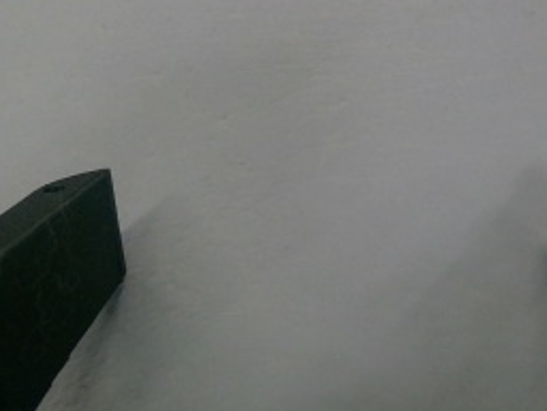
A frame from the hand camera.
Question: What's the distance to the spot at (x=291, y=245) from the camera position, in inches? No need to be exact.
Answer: 4 in

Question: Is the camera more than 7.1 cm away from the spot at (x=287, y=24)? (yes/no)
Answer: yes

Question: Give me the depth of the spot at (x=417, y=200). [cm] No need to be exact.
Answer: 10 cm

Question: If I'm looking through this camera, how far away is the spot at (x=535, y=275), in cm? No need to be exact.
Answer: 9 cm

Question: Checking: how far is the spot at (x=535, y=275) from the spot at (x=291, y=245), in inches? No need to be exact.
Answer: 2 in

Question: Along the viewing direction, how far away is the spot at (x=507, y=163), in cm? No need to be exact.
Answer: 10 cm

